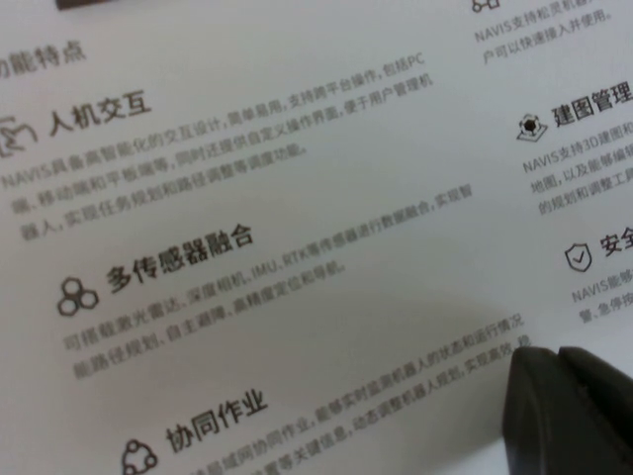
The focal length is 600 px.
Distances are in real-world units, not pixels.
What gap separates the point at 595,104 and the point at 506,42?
0.03 m

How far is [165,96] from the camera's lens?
0.12 m

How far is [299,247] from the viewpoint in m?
0.12

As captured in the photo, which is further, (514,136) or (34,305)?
(514,136)

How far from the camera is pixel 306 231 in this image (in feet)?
0.40

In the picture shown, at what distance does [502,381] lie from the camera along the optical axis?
0.420ft

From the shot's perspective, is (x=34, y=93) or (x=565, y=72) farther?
(x=565, y=72)

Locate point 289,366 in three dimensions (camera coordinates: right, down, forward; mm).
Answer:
(-5, 23, 117)

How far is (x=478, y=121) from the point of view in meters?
0.13

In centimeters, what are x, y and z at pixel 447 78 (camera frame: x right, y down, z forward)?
(3.0, -3.8, 13.3)

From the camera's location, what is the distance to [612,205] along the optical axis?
138mm

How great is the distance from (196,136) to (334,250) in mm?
36

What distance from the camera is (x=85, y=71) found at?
0.12 m

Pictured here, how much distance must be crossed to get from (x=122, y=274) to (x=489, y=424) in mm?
80

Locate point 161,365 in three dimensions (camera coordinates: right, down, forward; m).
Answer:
(-0.028, 0.021, 0.112)

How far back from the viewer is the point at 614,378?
3.85 inches

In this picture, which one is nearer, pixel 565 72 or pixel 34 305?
pixel 34 305

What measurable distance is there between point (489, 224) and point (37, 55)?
3.80 inches

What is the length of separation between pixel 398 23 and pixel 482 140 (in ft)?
0.10

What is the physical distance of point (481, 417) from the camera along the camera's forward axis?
0.13m
